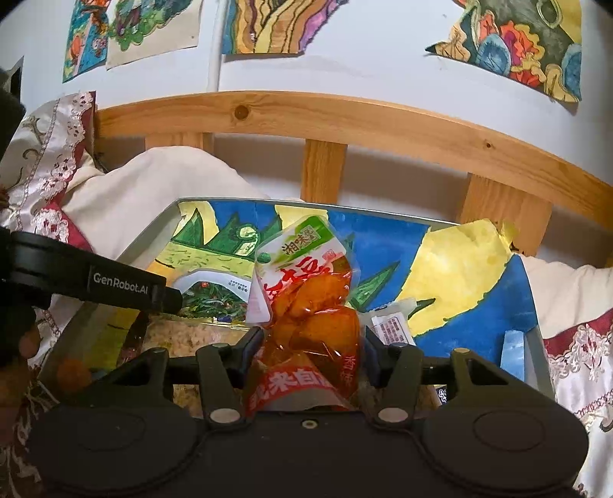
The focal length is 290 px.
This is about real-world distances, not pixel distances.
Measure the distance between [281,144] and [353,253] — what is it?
16.5 cm

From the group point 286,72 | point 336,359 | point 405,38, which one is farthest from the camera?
point 286,72

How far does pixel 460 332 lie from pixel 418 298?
4.7 cm

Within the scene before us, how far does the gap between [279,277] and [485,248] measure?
0.653ft

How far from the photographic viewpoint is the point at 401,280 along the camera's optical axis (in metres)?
0.242

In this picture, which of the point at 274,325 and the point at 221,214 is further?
the point at 221,214

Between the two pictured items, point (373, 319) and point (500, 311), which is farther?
point (500, 311)

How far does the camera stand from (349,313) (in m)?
0.127

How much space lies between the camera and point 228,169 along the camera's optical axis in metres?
0.316

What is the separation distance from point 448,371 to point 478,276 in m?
0.179

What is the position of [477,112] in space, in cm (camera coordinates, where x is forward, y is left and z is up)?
(28.1, -21.4, 19.4)

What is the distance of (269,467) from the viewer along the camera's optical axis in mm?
42

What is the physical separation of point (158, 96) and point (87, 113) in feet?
0.449

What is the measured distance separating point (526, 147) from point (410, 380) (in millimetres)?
303

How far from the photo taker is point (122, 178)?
29.1 cm

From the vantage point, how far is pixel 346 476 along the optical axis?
39 mm

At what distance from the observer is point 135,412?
0.050m

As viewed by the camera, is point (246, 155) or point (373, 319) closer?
point (373, 319)

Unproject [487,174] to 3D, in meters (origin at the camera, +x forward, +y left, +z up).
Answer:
(0.255, -0.192, 0.097)

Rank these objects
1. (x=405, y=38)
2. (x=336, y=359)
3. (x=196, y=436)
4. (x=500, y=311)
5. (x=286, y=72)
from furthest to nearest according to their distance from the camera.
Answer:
(x=286, y=72) → (x=405, y=38) → (x=500, y=311) → (x=336, y=359) → (x=196, y=436)

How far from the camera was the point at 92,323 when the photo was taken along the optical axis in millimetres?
194

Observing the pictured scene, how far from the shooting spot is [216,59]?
336 millimetres

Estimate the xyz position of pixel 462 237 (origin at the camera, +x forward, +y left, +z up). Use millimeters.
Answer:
(243, -144, 25)
